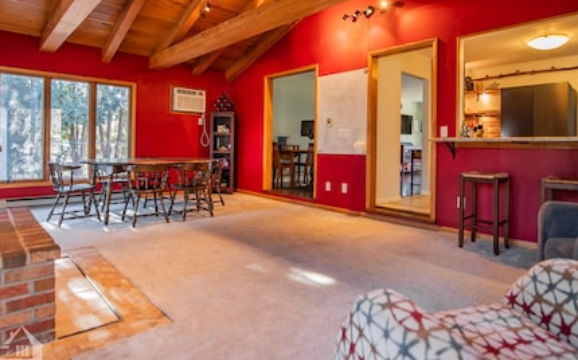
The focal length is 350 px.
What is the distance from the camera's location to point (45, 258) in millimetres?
1765

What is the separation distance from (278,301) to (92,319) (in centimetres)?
106

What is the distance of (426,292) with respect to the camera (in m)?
2.42

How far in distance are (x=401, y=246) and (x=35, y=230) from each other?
3.00 metres

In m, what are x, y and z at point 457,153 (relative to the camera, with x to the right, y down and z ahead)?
(1.93, -0.32, 3.99)

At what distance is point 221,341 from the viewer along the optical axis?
181cm

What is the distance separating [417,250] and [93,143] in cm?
529

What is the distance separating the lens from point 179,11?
17.7 ft

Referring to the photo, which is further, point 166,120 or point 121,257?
point 166,120

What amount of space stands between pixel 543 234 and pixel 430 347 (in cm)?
203

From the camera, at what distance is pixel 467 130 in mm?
3856

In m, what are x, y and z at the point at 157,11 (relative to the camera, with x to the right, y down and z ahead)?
(-2.06, -2.67, 5.29)

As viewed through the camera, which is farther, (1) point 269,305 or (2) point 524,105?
(2) point 524,105

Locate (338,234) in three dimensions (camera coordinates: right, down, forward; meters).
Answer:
(0.55, 0.59, 3.96)

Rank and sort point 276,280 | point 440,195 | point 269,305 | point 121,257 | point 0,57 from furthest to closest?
point 0,57 > point 440,195 > point 121,257 > point 276,280 > point 269,305

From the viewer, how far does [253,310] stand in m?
2.13

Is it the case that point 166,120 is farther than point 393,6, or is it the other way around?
point 166,120

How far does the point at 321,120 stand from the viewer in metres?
5.53

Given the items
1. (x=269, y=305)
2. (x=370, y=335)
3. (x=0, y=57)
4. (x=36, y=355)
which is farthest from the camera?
(x=0, y=57)

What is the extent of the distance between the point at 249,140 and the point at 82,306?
16.8 ft

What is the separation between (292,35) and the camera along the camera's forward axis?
19.5 ft

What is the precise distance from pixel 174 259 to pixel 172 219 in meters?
1.69

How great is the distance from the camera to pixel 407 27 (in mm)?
4324
